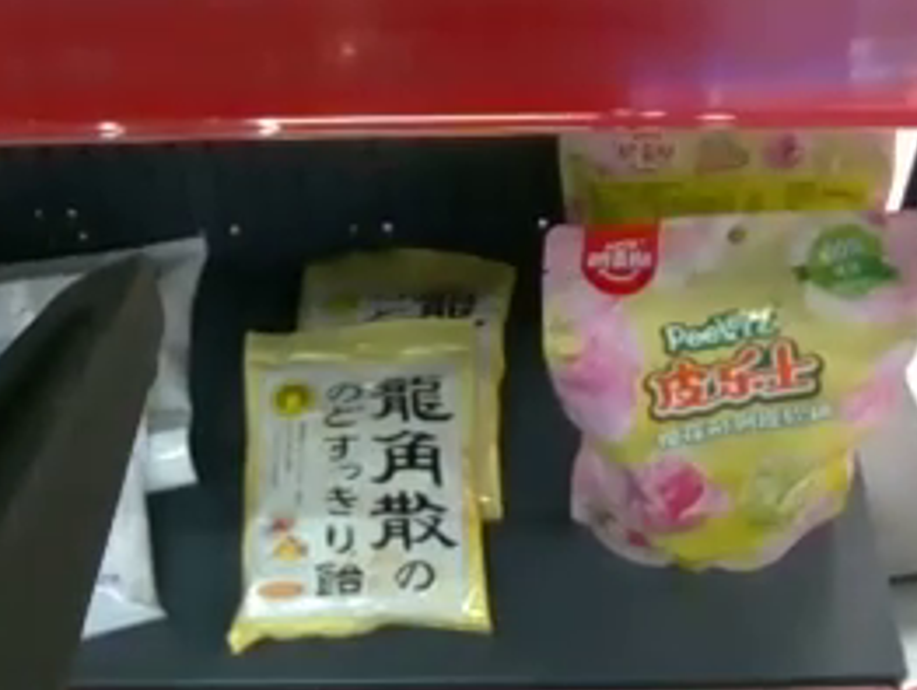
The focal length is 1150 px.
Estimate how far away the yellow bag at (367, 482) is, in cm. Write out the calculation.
Physical span ≈ 12.5 cm
Opposite edges: (246, 488), (470, 478)
Span in pixels = √((470 - 246)² + (488 - 478)²) = 224 px
Distance from the camera = focal length · physical span / span in pixels = 1150 · 12.5 / 224 = 64.2 cm
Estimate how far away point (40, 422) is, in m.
0.095
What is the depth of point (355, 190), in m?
0.722
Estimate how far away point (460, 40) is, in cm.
25.4
